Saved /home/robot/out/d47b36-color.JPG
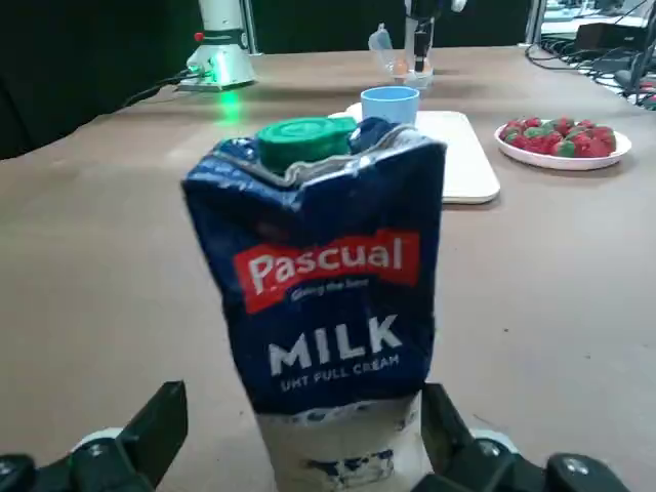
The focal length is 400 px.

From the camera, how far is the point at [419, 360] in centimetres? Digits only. 13.2
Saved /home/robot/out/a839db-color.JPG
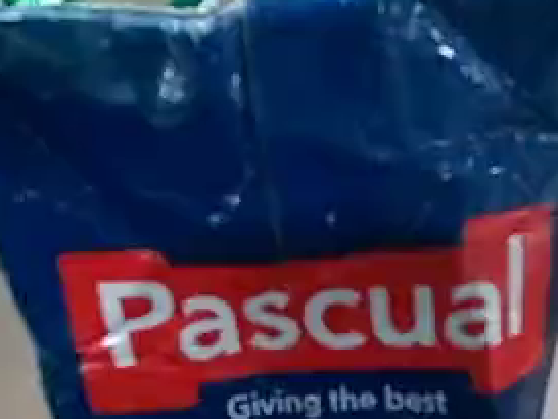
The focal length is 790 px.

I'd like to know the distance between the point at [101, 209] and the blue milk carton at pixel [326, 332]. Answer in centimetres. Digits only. 2.4
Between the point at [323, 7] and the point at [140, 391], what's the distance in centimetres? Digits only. 4.2
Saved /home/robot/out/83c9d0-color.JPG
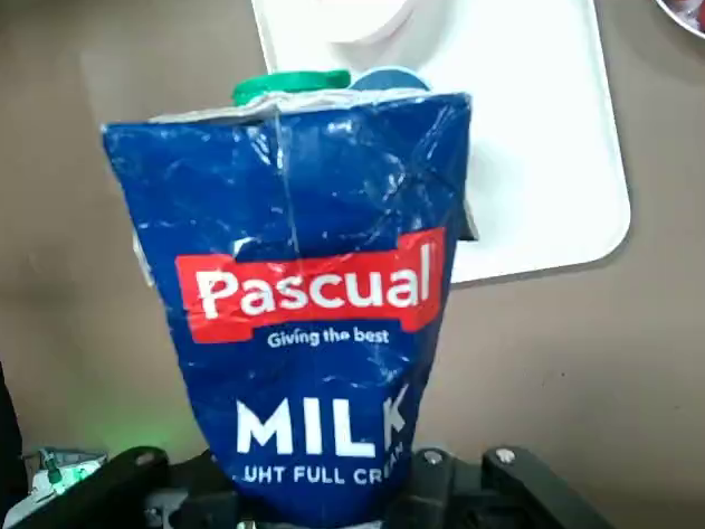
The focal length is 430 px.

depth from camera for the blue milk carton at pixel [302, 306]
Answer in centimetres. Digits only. 7.7
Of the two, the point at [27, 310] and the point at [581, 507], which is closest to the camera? point at [581, 507]
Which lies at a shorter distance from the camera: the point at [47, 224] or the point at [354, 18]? point at [354, 18]
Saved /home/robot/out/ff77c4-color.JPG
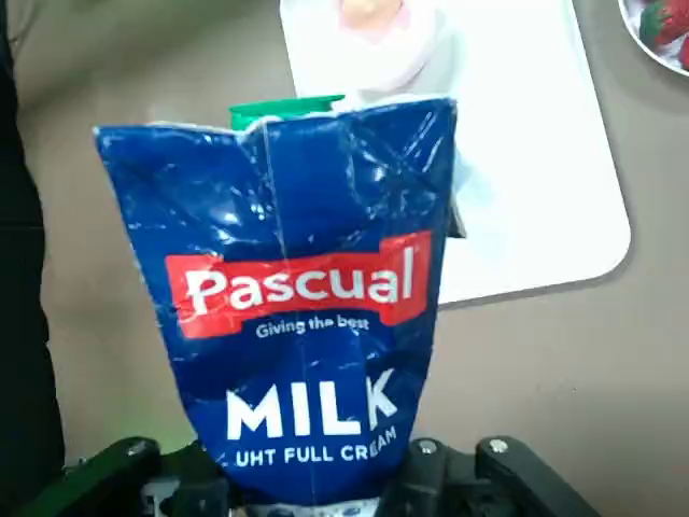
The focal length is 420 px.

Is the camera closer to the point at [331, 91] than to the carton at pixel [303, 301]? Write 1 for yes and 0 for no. 0
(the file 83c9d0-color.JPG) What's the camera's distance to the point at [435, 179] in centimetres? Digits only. 7.2
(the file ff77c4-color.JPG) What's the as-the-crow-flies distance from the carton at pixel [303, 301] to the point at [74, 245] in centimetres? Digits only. 73.9
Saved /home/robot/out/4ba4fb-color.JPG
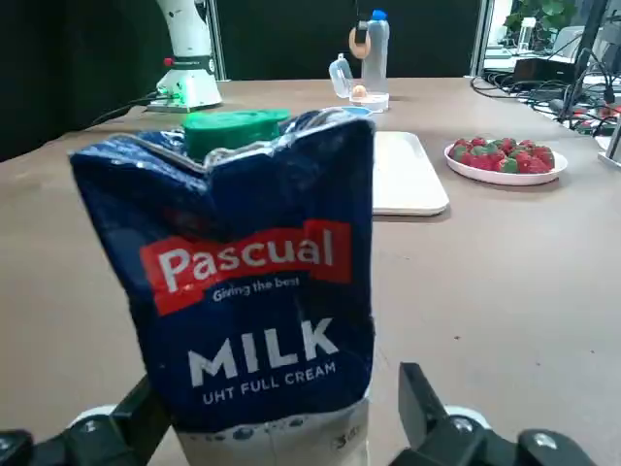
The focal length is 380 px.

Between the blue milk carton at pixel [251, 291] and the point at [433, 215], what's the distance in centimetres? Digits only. 42.1
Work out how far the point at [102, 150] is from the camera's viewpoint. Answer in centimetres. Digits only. 8.0
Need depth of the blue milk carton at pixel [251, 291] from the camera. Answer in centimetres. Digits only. 9.7
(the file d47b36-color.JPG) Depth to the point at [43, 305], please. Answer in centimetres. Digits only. 36.7
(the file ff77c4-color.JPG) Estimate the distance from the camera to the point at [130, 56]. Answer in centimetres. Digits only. 59.6
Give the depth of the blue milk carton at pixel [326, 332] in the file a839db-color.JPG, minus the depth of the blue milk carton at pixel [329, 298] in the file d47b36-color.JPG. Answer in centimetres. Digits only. -3.9
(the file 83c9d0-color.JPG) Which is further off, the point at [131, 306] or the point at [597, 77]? point at [131, 306]
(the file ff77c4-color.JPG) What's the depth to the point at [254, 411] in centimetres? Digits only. 8.5
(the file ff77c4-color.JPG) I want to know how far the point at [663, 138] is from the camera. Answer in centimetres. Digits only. 32.0
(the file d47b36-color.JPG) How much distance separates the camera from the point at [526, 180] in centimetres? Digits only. 53.0
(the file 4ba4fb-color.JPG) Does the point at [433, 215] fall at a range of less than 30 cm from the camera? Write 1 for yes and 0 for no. 0
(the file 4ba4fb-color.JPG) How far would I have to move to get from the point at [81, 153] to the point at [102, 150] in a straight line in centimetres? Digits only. 0.4
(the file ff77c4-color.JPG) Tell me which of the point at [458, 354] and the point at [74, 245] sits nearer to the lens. point at [458, 354]
